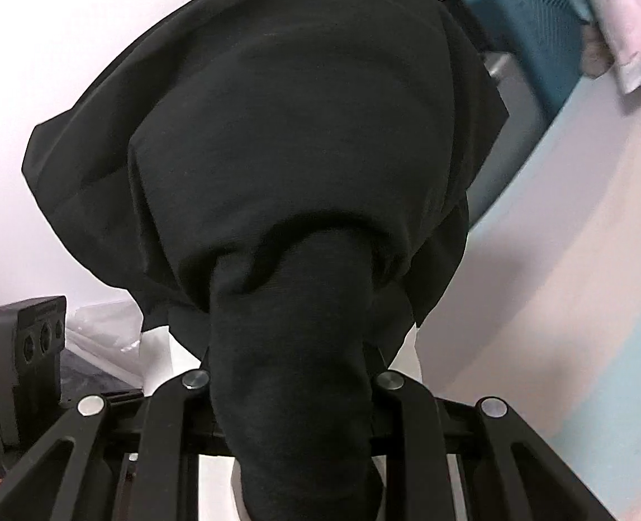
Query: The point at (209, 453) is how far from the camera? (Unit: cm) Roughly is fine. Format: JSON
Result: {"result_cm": 7}
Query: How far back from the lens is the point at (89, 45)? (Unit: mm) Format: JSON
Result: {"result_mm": 455}
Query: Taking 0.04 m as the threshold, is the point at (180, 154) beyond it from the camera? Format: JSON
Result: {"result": true}
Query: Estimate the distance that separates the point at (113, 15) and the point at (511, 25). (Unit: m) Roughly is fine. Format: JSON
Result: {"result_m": 0.74}
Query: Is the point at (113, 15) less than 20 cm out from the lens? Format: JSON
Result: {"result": false}
